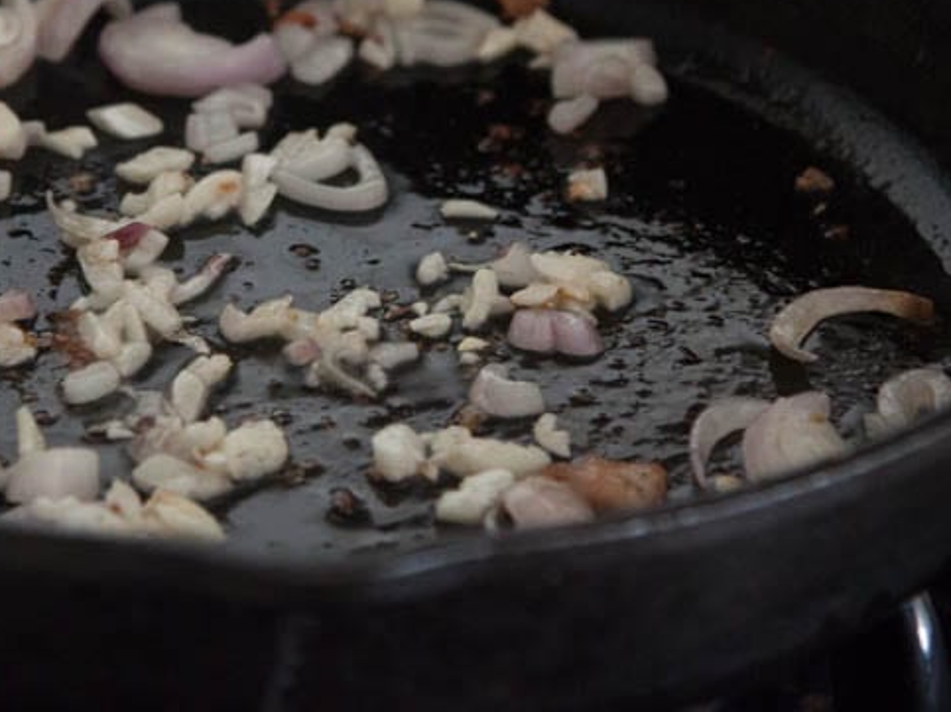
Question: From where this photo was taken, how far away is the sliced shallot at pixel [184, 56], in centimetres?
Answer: 71.8 centimetres

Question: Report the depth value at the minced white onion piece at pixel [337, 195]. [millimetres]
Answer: 679 millimetres

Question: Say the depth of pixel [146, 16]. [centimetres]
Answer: 73.2 centimetres

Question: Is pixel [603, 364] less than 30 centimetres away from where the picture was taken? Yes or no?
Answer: No

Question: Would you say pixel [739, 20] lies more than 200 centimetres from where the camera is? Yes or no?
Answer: No

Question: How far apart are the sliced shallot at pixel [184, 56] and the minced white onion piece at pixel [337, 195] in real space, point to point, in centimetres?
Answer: 5.7 centimetres

